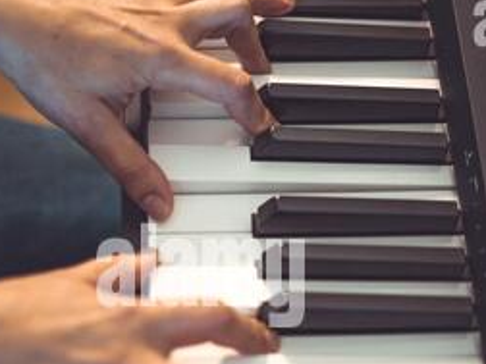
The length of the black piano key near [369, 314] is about 0.094 metres.
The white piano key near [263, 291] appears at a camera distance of 0.702 metres.
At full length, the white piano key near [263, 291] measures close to 0.143 metres.
